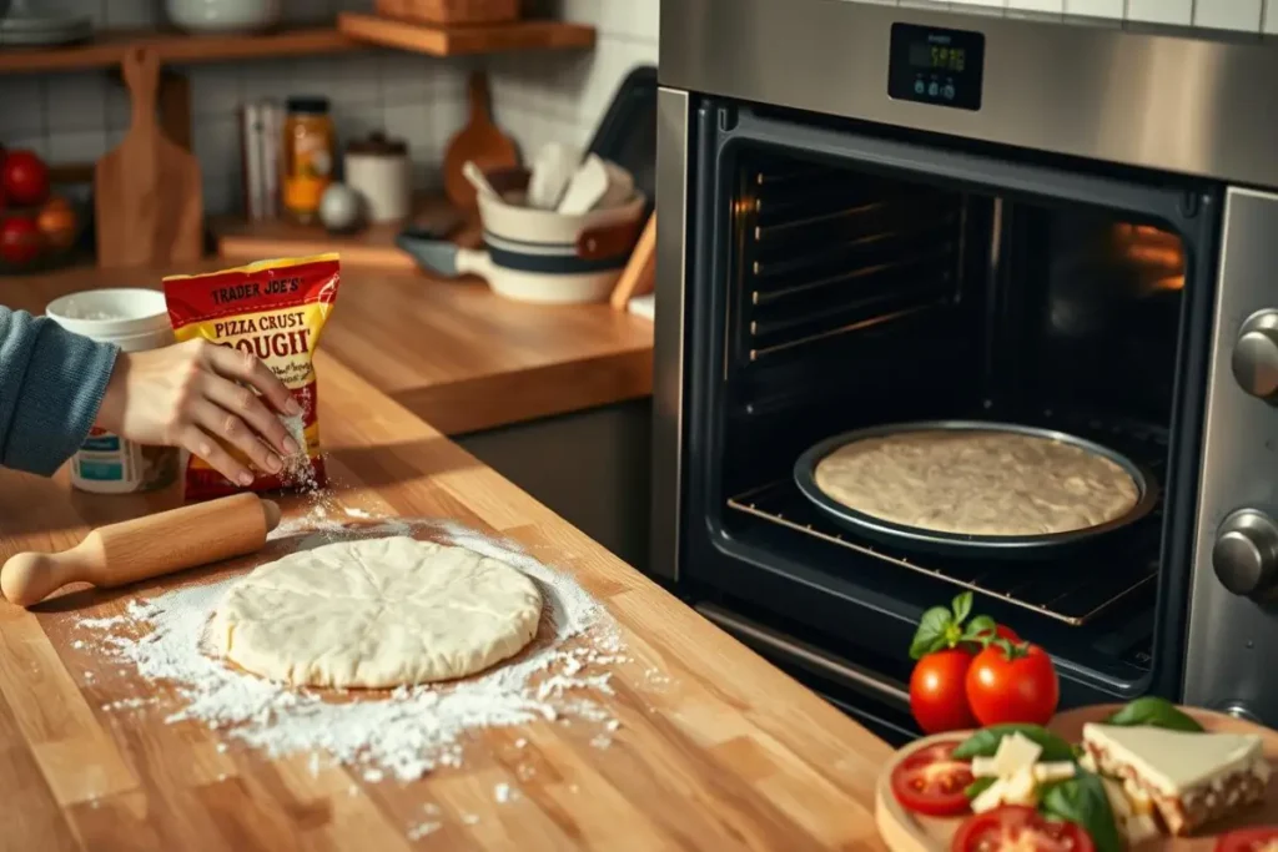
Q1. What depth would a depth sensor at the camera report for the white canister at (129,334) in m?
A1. Depth: 2.44 meters.

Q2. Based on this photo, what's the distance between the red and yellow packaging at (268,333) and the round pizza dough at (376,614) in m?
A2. About 0.38 meters.

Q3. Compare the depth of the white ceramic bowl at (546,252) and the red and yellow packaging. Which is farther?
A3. The white ceramic bowl is deeper.

